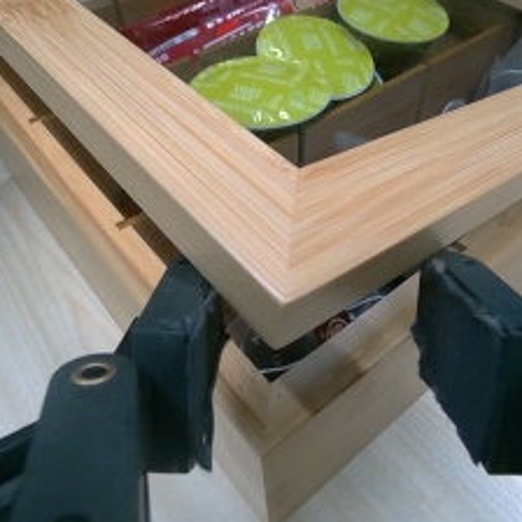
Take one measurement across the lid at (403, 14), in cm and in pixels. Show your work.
Actual span ≈ 5.2 cm
Edges: (338, 5), (448, 21)
Apparent span = √((448 − 338)² + (21 − 5)²) = 111 px
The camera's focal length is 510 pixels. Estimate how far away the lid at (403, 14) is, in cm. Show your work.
Depth = focal length × actual span / apparent span = 510 × 5.2 / 111 = 23.9 cm
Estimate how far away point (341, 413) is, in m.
0.116
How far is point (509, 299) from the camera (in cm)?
7.5
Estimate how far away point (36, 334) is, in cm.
21.4
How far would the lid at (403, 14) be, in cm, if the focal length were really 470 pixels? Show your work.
Depth = focal length × actual span / apparent span = 470 × 5.2 / 111 = 22.0 cm
